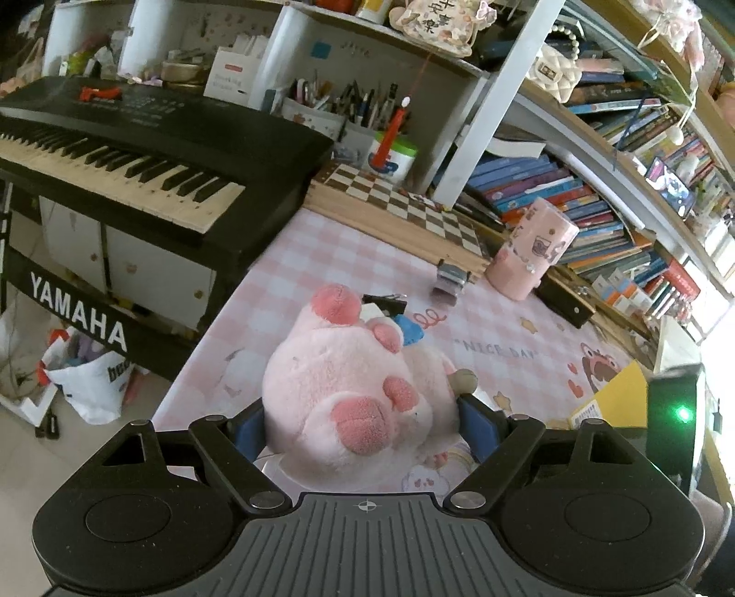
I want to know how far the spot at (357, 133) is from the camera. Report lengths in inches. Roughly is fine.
26 in
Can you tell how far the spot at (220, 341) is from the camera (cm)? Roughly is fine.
26 cm
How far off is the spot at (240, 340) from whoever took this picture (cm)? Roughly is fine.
27 cm
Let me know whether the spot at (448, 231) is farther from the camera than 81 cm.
no
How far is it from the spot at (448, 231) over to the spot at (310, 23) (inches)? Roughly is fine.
23 in
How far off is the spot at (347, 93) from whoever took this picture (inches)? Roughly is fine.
26 in
